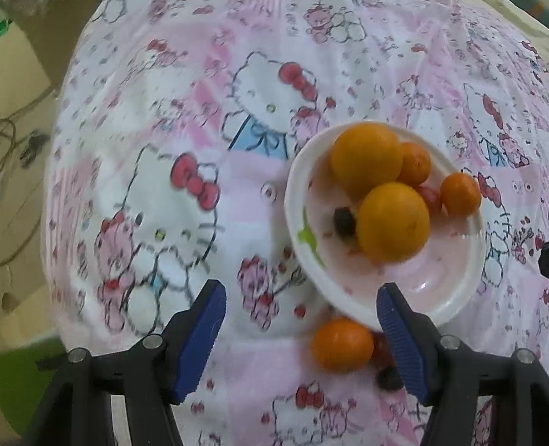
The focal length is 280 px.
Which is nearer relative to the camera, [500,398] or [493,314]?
[500,398]

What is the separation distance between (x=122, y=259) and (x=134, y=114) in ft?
0.408

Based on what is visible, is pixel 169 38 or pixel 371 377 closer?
pixel 371 377

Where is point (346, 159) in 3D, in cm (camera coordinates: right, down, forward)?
(5.6, -4.9, 20.7)

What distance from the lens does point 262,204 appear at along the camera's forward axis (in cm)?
21.6

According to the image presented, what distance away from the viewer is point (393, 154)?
203 mm

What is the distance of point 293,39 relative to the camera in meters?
0.285

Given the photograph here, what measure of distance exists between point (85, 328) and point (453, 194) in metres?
0.322

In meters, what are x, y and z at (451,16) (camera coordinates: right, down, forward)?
(0.336, -0.407, 0.349)

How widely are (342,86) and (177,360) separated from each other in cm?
29.5

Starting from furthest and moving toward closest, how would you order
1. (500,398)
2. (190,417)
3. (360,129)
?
(360,129), (190,417), (500,398)

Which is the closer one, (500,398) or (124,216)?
(500,398)

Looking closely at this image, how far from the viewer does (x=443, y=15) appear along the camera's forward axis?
35.4 centimetres

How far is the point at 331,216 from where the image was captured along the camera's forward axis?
0.232 metres

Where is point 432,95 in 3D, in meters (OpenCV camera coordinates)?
(0.206, -0.169, 0.300)

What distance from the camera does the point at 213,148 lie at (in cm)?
21.5

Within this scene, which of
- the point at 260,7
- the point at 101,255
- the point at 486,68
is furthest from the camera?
the point at 486,68

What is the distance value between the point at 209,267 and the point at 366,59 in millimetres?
283

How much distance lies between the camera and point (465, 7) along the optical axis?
463 millimetres

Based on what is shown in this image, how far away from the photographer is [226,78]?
0.786ft

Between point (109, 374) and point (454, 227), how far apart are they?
0.951 feet

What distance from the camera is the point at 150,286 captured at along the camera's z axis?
0.568 feet

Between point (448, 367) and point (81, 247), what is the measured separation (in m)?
0.235
